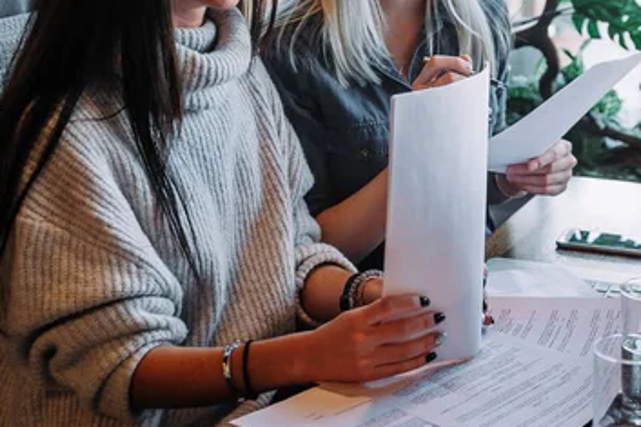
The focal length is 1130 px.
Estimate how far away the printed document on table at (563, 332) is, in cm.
126.2
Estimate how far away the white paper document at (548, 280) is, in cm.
142.1
